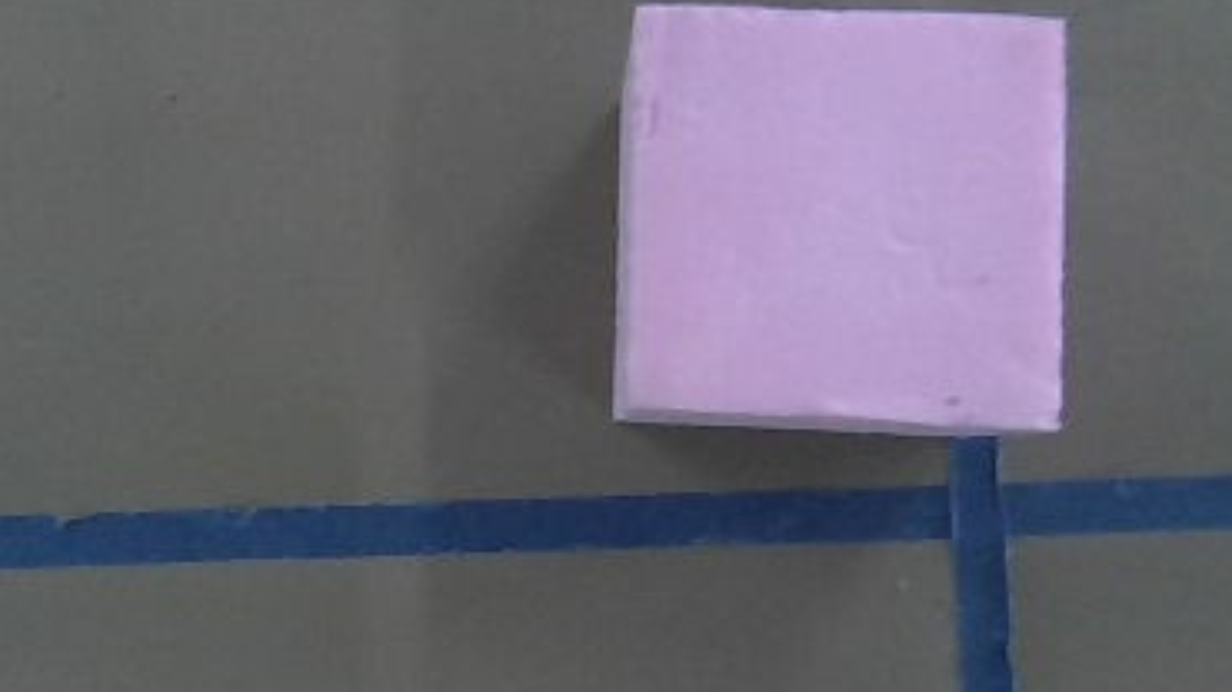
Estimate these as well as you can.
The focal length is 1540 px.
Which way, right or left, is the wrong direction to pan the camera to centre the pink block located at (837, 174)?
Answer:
left
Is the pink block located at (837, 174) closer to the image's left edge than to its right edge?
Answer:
no
